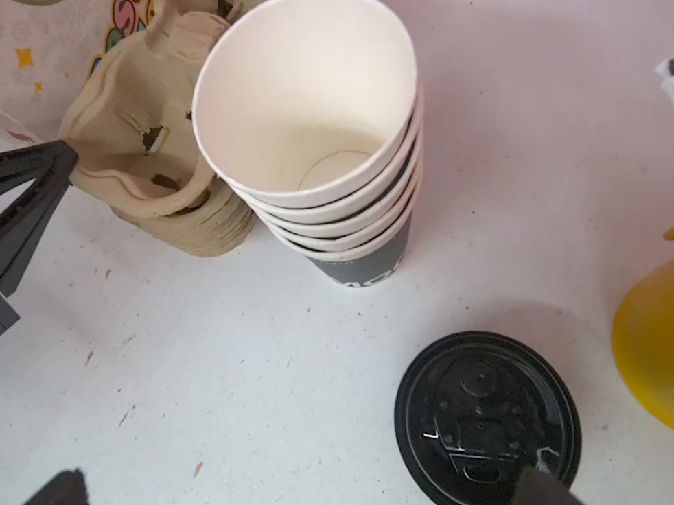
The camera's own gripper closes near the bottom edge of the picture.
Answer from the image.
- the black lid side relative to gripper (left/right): right
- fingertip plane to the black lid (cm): 13.1
